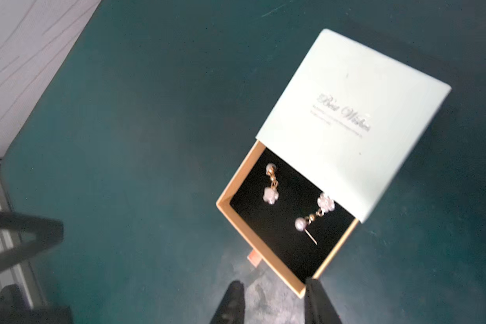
(1) aim check on the earring at <270, 192>, tolerance 5.1 centimetres
Format: JSON
Solution: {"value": true}
(2) In the direction the fingers point, how far is the cream drawer-style jewelry box at <356, 106> ahead of the jaws? Measure in cm. Format: JSON
Solution: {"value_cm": 10.5}
(3) In the photo, does the cream drawer-style jewelry box at <356, 106> appear to the left of the hand? Format: JSON
Solution: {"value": false}
(4) If we only count the gripper's forward direction, how far is the earring at <270, 192> from the fingertips? Measure in cm. Format: JSON
Solution: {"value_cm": 11.1}
